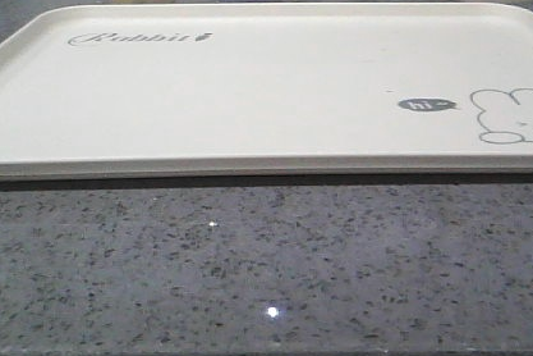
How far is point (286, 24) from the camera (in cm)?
50.5
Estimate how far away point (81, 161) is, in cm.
26.4
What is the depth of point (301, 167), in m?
0.269
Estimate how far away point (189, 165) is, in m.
0.266
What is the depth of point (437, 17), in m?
0.508
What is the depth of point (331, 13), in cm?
50.8
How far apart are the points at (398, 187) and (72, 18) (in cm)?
33.4
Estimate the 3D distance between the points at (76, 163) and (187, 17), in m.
0.262
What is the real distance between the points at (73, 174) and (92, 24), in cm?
26.4
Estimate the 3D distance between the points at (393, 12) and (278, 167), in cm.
27.7
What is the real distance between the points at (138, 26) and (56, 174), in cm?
25.7
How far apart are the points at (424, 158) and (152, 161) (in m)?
0.115
